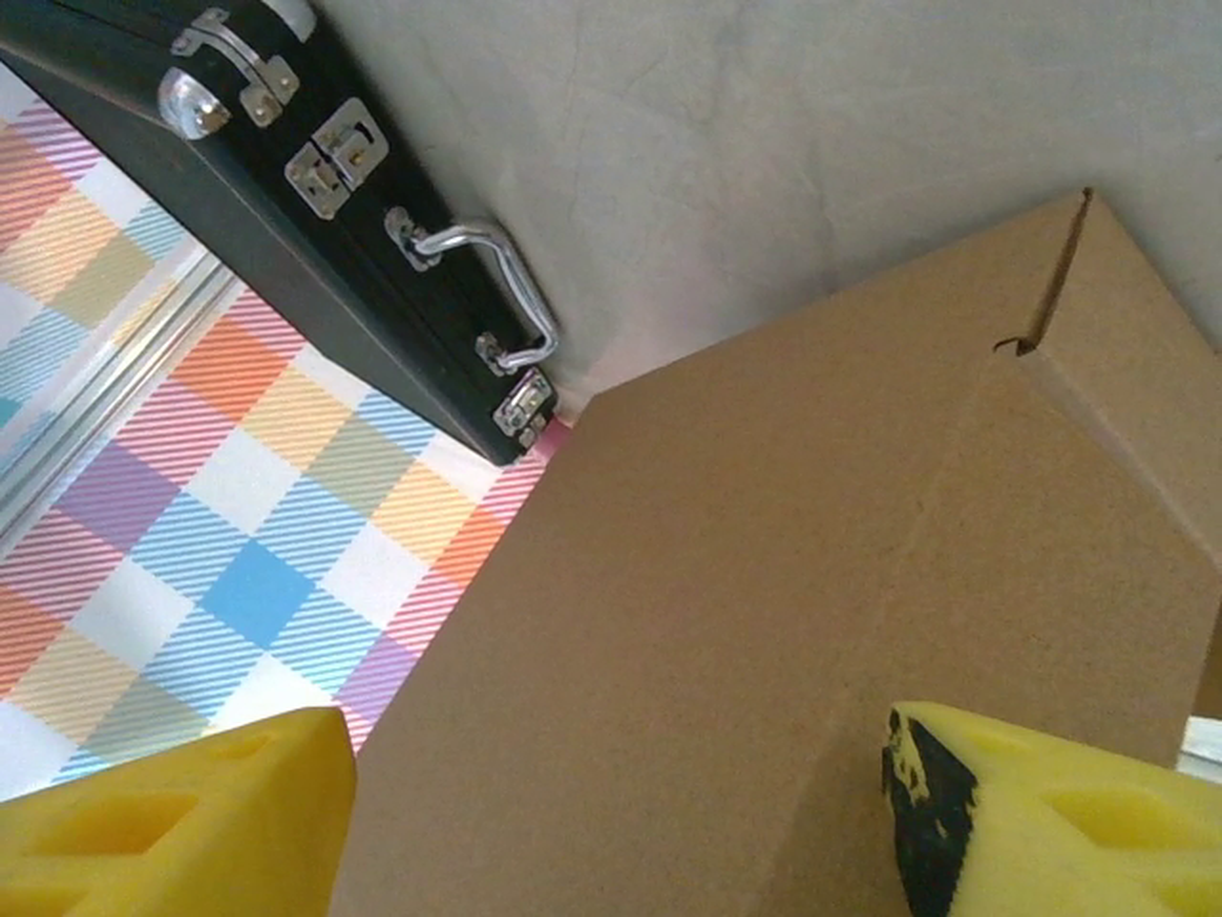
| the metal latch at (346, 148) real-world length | 0.041 metres. |
